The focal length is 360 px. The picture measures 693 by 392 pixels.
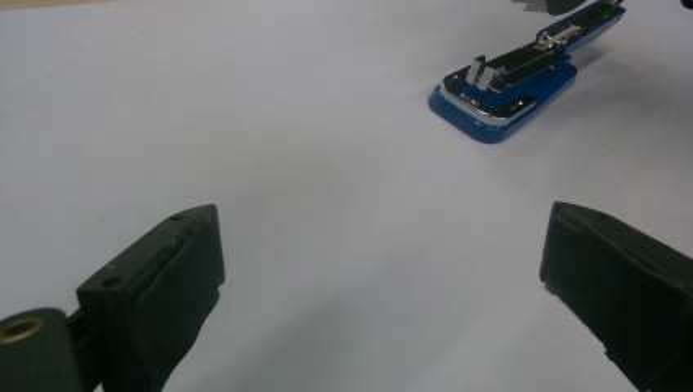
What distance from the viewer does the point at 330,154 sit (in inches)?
8.08

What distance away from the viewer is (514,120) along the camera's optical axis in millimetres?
224

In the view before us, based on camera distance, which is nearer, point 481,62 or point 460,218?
point 460,218

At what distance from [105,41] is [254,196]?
0.614 ft

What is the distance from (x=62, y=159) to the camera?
0.601 feet

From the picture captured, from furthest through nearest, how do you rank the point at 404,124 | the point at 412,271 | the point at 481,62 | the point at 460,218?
the point at 404,124
the point at 481,62
the point at 460,218
the point at 412,271

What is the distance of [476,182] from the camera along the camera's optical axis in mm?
203

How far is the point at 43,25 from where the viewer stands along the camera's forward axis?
0.855ft

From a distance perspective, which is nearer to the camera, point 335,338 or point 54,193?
point 335,338

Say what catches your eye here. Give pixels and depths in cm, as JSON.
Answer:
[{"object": "stapler", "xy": [502, 92], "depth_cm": 22.1}]

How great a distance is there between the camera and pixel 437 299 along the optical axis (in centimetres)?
15.4

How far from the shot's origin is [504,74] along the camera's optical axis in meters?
0.221

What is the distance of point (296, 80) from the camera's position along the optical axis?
24.8cm

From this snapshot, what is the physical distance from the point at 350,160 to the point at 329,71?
0.093 m

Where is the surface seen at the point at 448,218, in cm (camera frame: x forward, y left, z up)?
(18.4, -5.3, -1.1)

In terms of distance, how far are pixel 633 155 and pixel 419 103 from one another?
0.145m

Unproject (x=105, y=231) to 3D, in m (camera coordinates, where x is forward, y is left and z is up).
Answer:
(0.159, 0.109, -0.016)

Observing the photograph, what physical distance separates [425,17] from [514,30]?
0.087m
